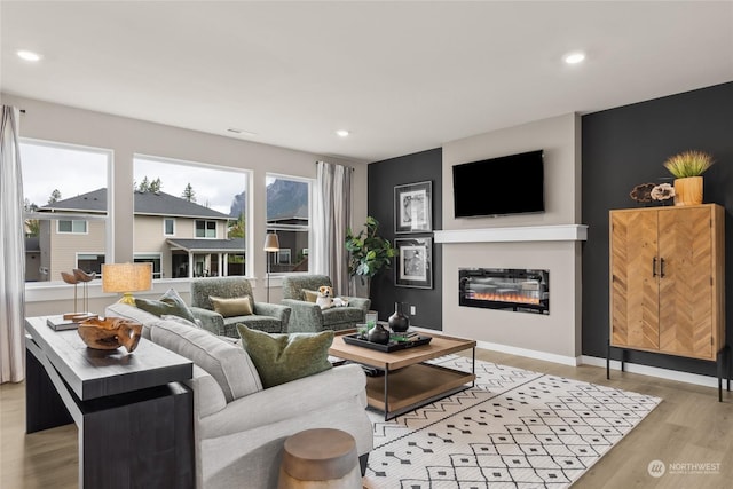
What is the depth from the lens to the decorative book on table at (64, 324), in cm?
255.5
